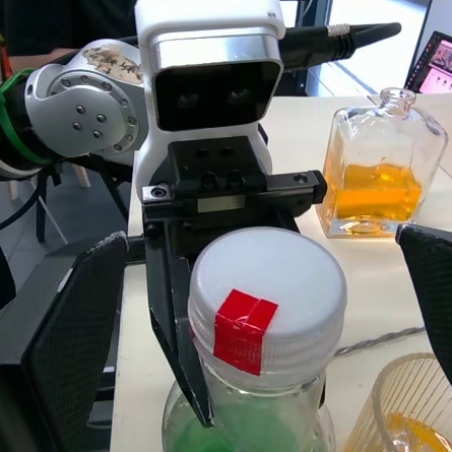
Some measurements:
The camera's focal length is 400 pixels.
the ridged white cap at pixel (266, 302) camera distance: 8 centimetres
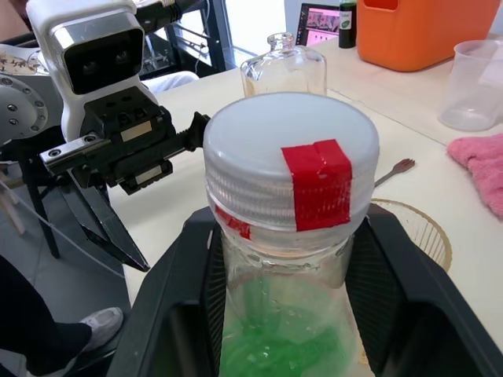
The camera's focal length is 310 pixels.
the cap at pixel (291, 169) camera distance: 6 centimetres
